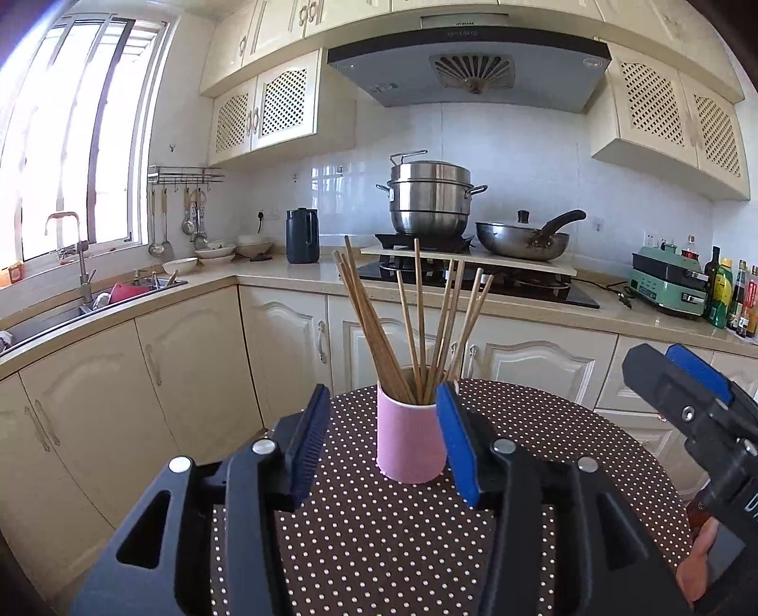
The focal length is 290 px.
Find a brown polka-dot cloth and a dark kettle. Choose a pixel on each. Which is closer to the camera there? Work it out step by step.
Brown polka-dot cloth: at (379, 545), depth ≈ 20.9 cm
Dark kettle: at (302, 236), depth ≈ 113.7 cm
Comparison: 20.9 < 113.7
Closer: brown polka-dot cloth
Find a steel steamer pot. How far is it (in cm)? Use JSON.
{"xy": [429, 199], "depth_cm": 84.9}
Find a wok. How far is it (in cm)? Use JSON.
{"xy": [521, 240], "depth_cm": 73.9}
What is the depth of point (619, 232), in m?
0.900
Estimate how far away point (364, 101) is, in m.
1.150
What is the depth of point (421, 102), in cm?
105.4
